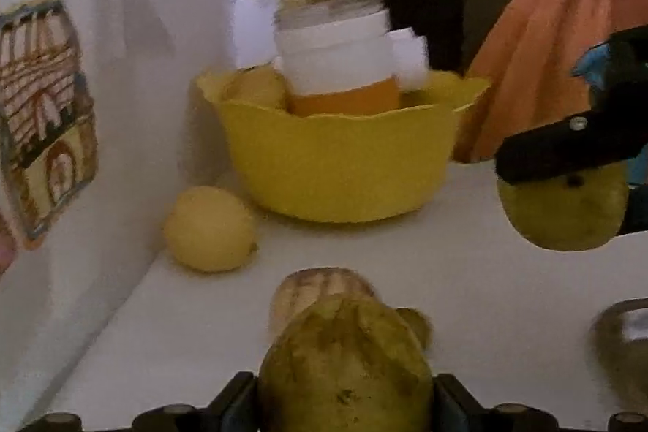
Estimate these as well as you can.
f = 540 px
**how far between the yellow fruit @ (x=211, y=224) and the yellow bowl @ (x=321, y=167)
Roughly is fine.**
I get 80 mm.

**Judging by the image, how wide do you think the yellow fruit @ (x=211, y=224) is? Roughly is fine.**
Approximately 57 mm.

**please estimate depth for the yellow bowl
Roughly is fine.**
The camera is 348 mm from the yellow bowl.

